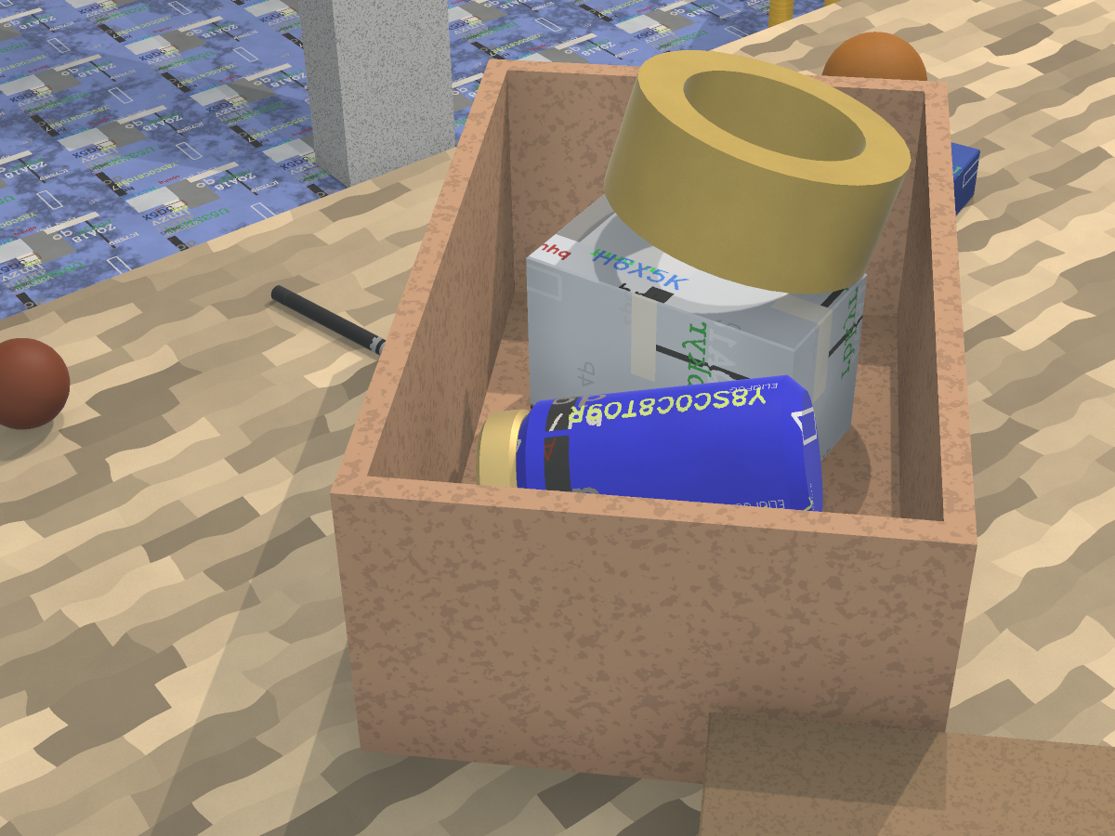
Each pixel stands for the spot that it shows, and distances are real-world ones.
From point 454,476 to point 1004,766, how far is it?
0.854 feet

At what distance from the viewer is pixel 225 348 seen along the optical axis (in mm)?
837

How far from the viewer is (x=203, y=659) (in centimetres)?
67.9

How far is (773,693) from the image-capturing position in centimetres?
59.5

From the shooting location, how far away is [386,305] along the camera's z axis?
86.3 centimetres

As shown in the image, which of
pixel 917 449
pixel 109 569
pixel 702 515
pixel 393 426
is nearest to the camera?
pixel 702 515

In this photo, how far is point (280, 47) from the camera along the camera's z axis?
264.7 centimetres

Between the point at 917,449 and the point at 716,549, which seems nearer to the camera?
the point at 716,549

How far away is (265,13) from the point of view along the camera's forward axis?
107.83 inches

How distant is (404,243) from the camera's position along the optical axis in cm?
90.6

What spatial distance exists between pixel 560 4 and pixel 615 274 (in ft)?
6.883

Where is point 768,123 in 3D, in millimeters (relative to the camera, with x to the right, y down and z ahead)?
(88, -123, 756)

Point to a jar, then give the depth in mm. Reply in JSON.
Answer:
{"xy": [664, 445], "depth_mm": 630}

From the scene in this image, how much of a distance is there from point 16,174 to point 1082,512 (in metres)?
1.908

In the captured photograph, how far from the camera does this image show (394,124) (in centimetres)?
231.0

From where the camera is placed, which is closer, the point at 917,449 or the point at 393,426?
the point at 393,426

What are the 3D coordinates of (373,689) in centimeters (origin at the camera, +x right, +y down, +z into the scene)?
(-6.3, 9.3, 62.1)

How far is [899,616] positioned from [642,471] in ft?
0.359
